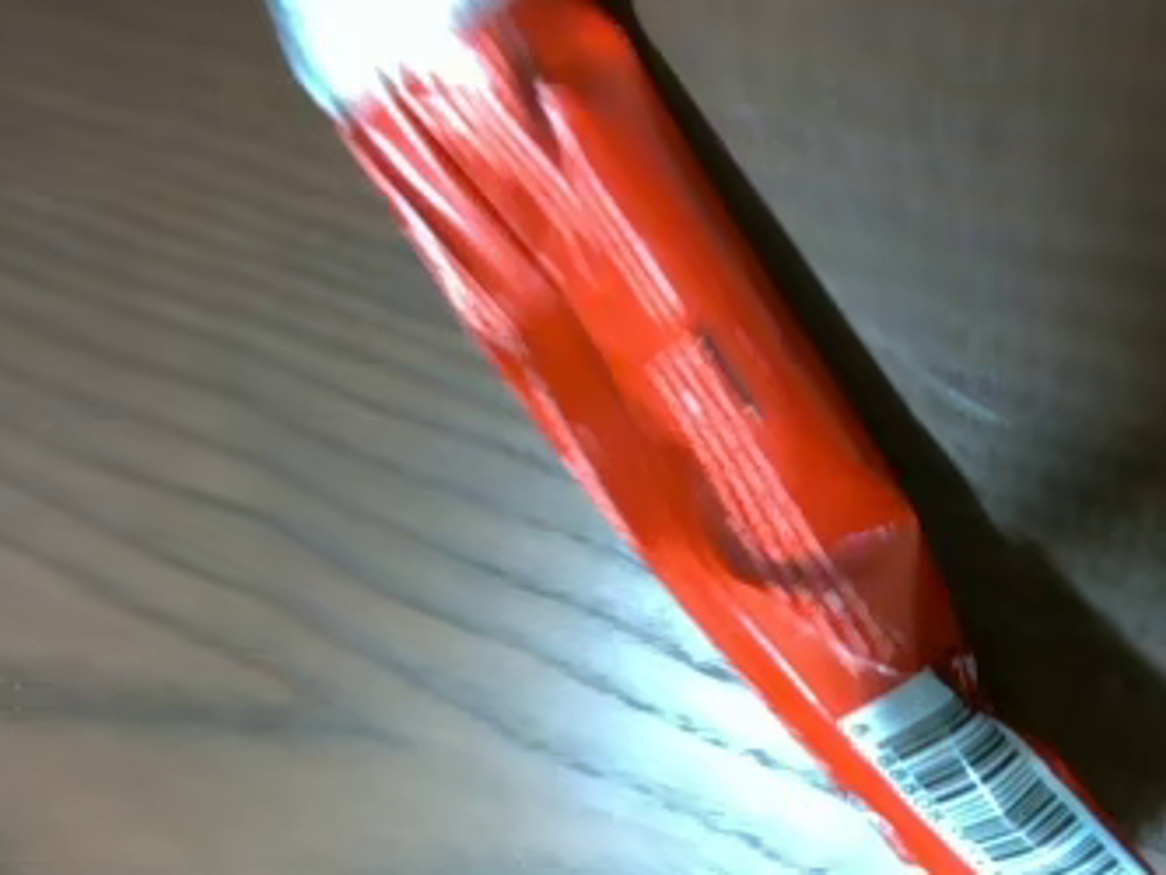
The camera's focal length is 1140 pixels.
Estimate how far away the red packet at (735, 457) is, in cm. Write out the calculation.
Real span ≈ 2.6 cm
Opposite edges: (625, 531), (834, 392)
Apparent span = √((834 − 625)² + (531 − 392)²) = 251 px
Depth = focal length × real span ÷ apparent span = 1140 × 2.6 ÷ 251 = 11.8 cm
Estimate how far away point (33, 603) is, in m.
0.170
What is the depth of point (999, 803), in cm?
11.6
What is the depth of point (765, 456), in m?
0.114
